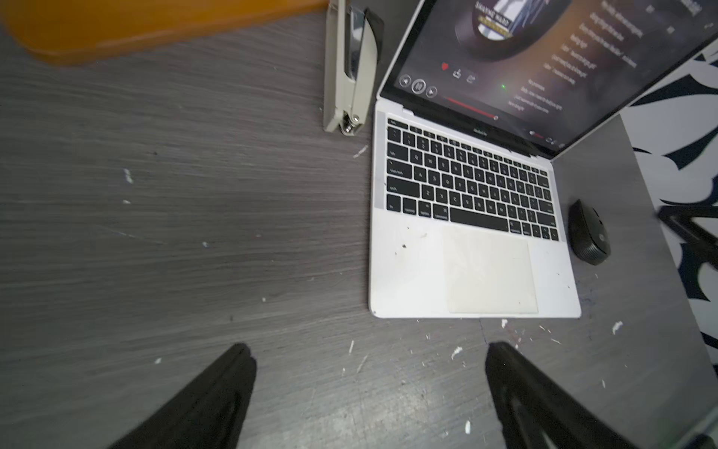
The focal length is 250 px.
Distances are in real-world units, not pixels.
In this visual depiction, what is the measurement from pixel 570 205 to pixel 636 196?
0.797 feet

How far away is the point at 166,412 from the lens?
65mm

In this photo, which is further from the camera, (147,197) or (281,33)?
(281,33)

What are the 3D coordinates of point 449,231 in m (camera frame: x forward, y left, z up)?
(0.277, -0.092, -0.016)

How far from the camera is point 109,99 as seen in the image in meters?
0.181

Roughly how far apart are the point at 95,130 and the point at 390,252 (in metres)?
0.237

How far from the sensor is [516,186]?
1.133ft

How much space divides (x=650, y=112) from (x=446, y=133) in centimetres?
64.7

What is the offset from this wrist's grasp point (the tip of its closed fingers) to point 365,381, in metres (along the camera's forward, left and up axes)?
(0.111, 0.000, -0.077)

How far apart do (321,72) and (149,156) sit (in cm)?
16.9

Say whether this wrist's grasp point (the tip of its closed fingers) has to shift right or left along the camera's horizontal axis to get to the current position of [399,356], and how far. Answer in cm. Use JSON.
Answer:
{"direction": "right", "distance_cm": 3.0}

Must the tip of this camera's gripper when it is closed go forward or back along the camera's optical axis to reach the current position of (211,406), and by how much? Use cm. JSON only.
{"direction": "back", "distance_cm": 2.0}

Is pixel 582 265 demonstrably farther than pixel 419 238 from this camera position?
Yes

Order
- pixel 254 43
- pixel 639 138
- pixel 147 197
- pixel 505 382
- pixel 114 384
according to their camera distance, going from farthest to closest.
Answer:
pixel 639 138
pixel 254 43
pixel 147 197
pixel 114 384
pixel 505 382

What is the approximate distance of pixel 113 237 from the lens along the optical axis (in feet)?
0.538

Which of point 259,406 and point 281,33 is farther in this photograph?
point 281,33

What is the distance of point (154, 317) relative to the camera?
16.3 centimetres

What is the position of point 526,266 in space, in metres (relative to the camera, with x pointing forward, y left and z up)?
(0.315, -0.201, -0.060)

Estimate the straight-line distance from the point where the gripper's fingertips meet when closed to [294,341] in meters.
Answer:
0.118

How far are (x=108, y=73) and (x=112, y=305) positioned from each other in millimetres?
156

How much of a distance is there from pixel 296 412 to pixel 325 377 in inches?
1.11

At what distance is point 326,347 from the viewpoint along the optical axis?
200 millimetres

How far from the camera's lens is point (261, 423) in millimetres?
172

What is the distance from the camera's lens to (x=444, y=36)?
224mm

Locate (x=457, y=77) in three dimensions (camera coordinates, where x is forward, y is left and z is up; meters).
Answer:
(0.259, -0.095, 0.134)

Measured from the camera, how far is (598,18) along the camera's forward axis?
0.228 m

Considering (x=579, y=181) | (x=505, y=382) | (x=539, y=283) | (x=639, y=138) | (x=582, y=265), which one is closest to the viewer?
(x=505, y=382)
